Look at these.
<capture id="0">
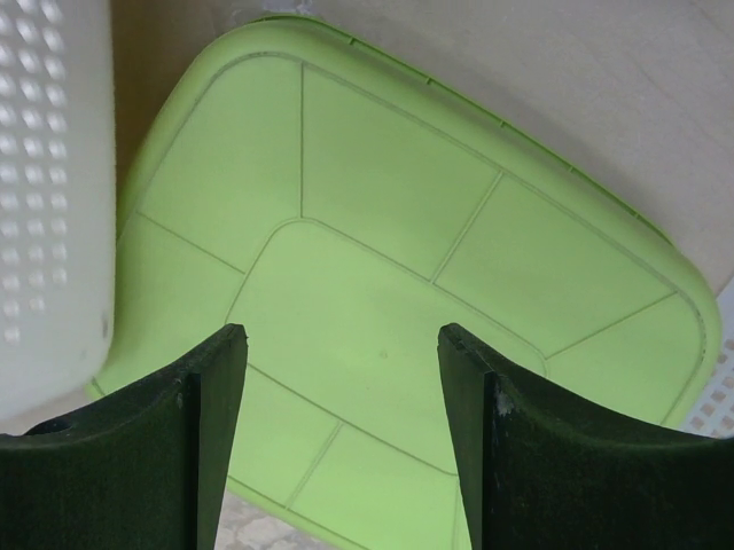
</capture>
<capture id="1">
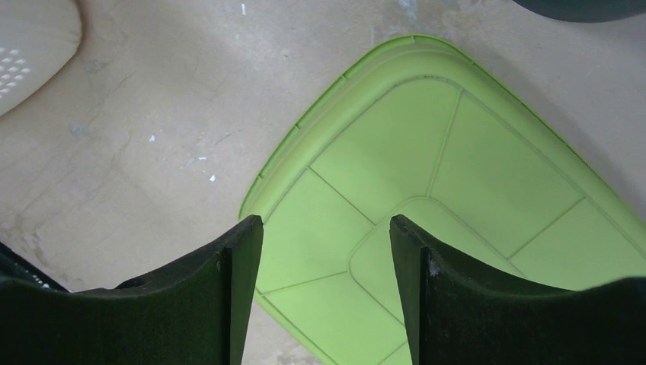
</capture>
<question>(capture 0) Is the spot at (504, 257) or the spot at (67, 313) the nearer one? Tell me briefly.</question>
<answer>Looks like the spot at (67, 313).</answer>
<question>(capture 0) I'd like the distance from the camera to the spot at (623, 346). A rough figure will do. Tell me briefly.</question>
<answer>Close to 256 mm.</answer>
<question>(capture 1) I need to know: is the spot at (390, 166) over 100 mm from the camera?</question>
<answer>Yes</answer>
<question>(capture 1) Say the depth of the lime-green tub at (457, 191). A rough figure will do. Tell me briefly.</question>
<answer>218 mm or so.</answer>
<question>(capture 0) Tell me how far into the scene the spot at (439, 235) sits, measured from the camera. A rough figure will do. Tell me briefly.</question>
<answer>About 242 mm.</answer>
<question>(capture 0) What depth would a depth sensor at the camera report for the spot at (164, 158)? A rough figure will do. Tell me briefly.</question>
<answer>It's roughly 234 mm from the lens.</answer>
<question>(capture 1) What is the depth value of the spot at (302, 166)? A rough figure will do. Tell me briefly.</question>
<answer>That's 226 mm.</answer>
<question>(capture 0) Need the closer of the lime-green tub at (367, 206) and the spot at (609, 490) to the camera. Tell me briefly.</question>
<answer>Closer: the spot at (609, 490)</answer>
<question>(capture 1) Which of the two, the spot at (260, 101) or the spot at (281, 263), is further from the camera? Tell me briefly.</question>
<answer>Farther: the spot at (260, 101)</answer>
